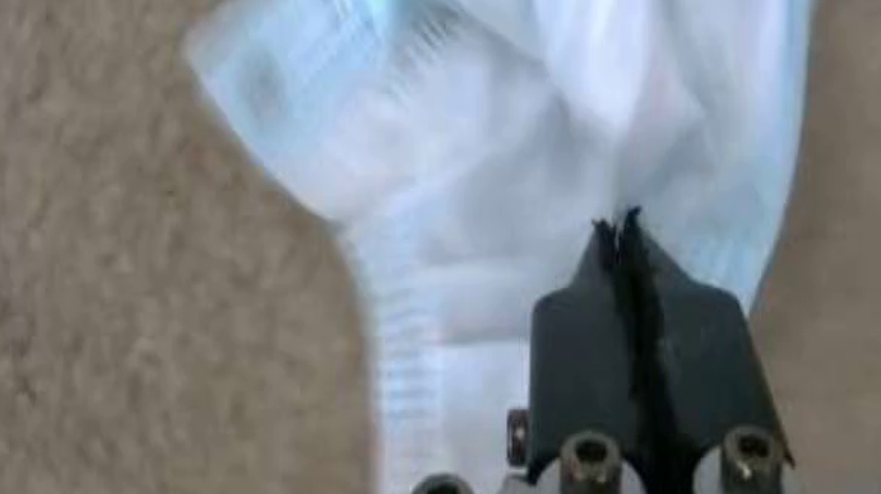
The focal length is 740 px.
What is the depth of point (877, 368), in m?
0.141
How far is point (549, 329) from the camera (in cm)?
11.4
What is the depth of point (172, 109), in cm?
13.5
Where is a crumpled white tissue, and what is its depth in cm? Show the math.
Pixel: (540, 34)
Opposite edges: (231, 130), (799, 130)
Span in the image = 799 − 231 = 568 px
True span ≈ 10.6 cm
Depth = focal length × true span / span in the image = 740 × 10.6 / 568 = 13.8 cm
